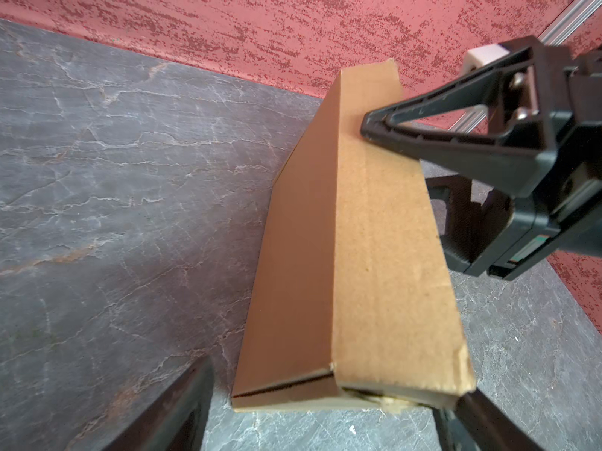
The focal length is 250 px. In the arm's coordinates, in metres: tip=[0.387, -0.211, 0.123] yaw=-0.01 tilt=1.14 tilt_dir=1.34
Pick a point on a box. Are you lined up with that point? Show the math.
Box: pixel (355, 334)
Going straight down, the gripper lands at: (316, 370)
Gap right in the picture: about 0.003 m
Gap up in the picture: about 0.007 m
Picture right, in the arm's axes = (cos(yaw), sin(yaw)) = (cos(-0.01), sin(-0.01)) = (1.000, -0.010)
Picture up, in the arm's axes = (-sin(yaw), cos(yaw)) = (0.010, 1.000)
Move = gap right * picture right + gap up * picture up = 0.003 * (1.000, -0.010) + 0.007 * (0.010, 1.000) = (0.003, 0.007) m
Target = tip + move = (0.387, -0.211) + (0.003, 0.007) = (0.390, -0.204) m
Length of the move = sqrt(0.003^2 + 0.007^2) = 0.008 m
Lined up (within 0.02 m)? 0.008 < 0.02, so yes
